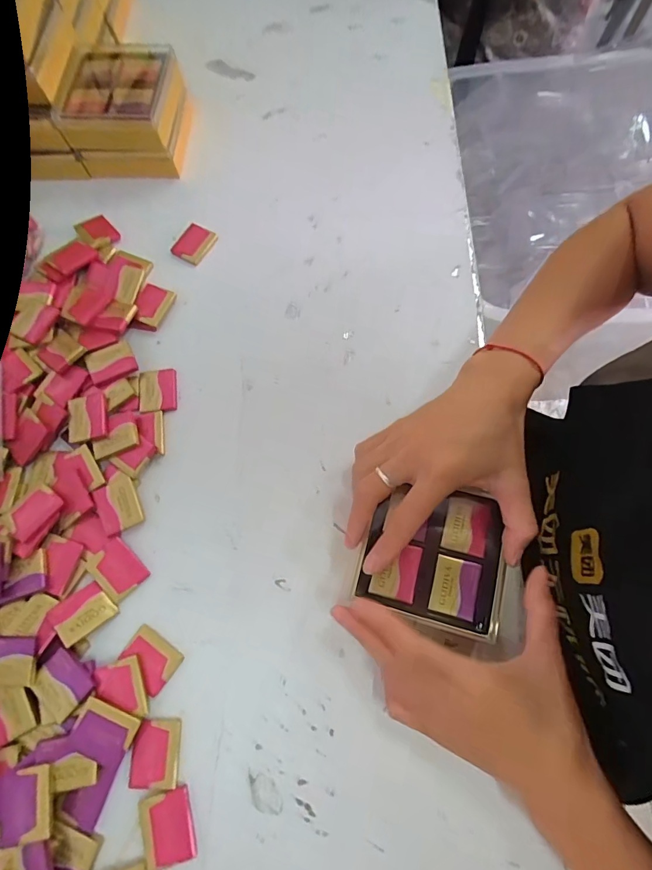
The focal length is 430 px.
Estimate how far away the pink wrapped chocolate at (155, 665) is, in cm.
30.9
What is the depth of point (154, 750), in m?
0.288
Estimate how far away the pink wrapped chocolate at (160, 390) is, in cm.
37.6
